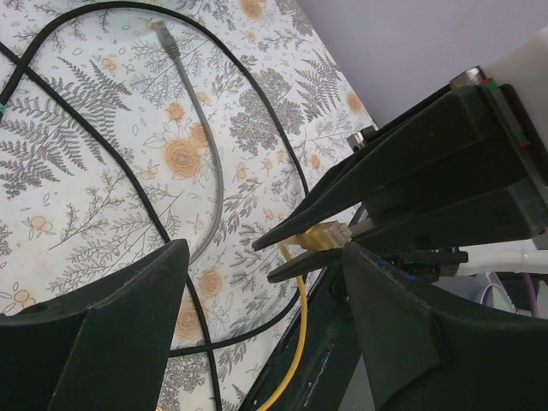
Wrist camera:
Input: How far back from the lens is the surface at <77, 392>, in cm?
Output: 6.8cm
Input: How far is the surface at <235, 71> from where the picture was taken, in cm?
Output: 45.1cm
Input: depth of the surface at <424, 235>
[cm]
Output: 14.9cm
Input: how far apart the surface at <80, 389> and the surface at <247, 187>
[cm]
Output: 35.9cm
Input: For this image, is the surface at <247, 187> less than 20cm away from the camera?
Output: no
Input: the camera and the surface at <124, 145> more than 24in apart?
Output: no
